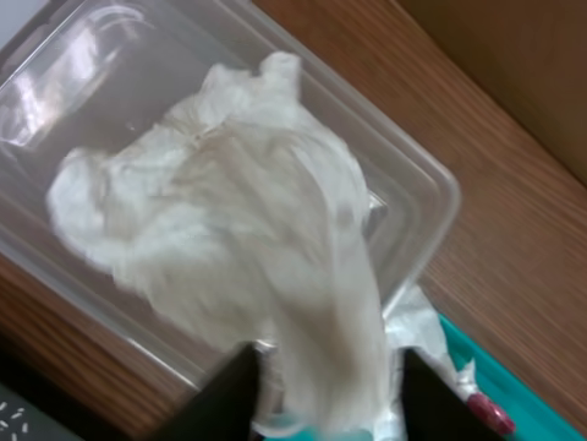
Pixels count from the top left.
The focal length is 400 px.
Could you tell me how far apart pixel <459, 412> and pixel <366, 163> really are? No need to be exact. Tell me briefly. The distance is about 29 cm.
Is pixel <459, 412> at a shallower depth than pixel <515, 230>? Yes.
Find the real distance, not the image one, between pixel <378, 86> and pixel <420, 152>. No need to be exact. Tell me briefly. Roughly 7 cm in a straight line.
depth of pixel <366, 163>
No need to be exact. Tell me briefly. About 33 cm from the camera.
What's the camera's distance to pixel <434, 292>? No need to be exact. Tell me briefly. I'd estimate 33 cm.
